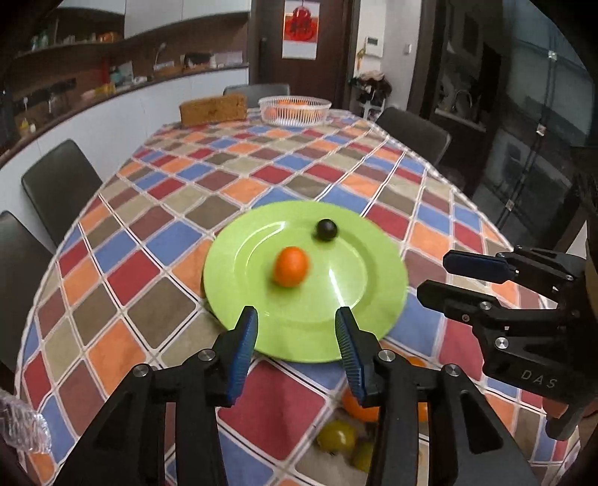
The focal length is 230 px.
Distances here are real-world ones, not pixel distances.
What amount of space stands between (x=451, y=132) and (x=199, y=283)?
8.002 feet

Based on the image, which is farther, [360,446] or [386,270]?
[386,270]

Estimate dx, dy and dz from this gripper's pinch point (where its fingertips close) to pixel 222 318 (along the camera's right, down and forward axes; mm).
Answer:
(-66, 23, 61)

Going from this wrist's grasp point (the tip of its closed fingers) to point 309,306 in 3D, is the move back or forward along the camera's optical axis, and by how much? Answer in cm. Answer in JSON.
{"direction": "forward", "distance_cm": 9.4}

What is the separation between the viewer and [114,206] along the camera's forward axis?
1.133ft

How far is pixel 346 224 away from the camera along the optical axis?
29.9 centimetres

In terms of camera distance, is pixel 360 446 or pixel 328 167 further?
pixel 328 167

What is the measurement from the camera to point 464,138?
5.489ft

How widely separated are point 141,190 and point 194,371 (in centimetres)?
46.2

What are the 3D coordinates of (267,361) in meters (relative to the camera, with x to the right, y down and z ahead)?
(-0.025, 0.095, 0.186)

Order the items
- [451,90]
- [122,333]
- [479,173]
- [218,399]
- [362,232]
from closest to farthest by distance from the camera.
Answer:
[218,399] < [122,333] < [362,232] < [479,173] < [451,90]

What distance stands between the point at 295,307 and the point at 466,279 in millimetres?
248

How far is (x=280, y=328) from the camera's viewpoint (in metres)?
0.197

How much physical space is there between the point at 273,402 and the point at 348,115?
1.082 meters

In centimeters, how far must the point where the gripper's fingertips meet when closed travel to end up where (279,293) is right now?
10.3

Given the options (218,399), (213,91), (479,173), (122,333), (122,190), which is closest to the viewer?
(218,399)

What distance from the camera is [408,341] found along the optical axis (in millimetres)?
201

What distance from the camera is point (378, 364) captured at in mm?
73

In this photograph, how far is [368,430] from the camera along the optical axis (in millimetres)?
142

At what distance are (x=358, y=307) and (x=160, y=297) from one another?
214 mm

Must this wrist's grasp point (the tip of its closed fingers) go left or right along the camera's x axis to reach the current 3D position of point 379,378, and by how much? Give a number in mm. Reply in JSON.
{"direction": "right", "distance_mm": 30}

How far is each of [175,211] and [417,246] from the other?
379 millimetres

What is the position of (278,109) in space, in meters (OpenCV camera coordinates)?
(-0.059, -0.475, 0.650)

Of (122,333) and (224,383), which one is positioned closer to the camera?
(224,383)

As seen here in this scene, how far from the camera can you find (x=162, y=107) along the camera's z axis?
1320mm

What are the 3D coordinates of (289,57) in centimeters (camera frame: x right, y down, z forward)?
(-7.1, -188.3, 160.3)

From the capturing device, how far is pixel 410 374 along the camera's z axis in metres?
0.064
